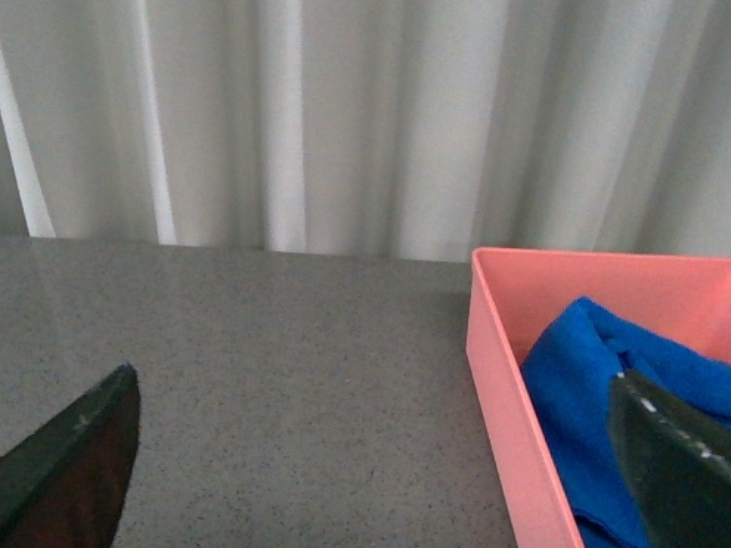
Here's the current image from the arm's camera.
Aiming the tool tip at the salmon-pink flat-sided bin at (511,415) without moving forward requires 121 millimeters to the right and 217 millimeters down.
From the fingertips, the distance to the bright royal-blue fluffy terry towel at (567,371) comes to 368 millimeters.
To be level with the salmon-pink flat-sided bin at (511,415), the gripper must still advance 204 millimeters.
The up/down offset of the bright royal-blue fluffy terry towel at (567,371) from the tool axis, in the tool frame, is 215 millimeters down.
